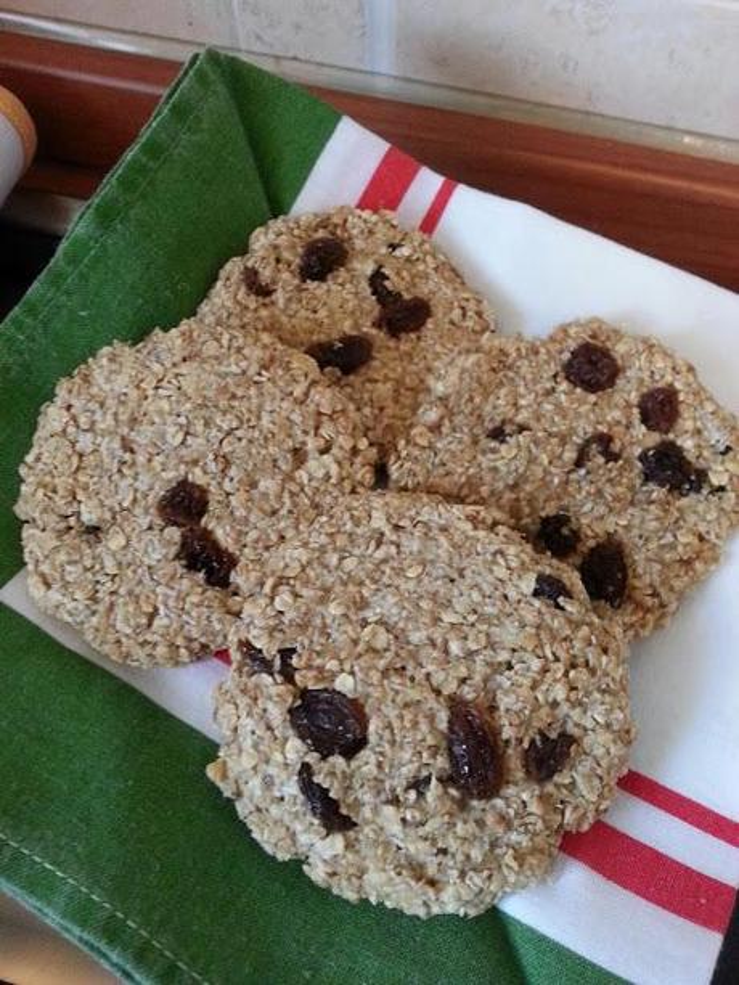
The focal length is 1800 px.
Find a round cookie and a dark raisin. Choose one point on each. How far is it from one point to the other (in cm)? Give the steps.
Round cookie: pixel (418, 706), depth ≈ 32.5 cm
Dark raisin: pixel (473, 752), depth ≈ 32.3 cm
Difference in the image plane ≈ 1.3 cm
Depth difference = 32.5 - 32.3 = 0.2 cm
Distance = √(difference in the image plane² + depth difference²) = √(1.3² + 0.2²) = 1.3 cm
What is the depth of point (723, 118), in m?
0.426
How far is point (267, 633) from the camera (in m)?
0.333
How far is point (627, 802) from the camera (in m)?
0.347
